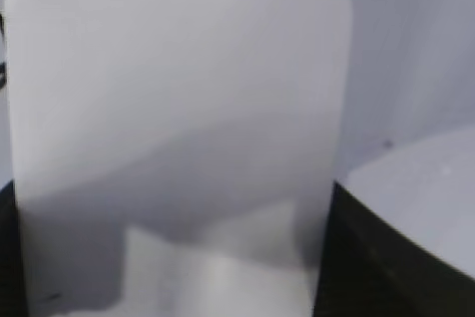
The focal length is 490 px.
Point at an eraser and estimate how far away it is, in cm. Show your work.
Location: (180, 103)
Edges: (11, 141), (337, 141)
Apparent size = 337 − 11 = 326 px
Real size ≈ 6.0 cm
Depth = focal length × real size / apparent size = 490 × 6.0 / 326 = 9.0 cm
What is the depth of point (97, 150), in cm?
9.0
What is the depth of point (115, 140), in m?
0.09
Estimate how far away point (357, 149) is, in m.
0.14
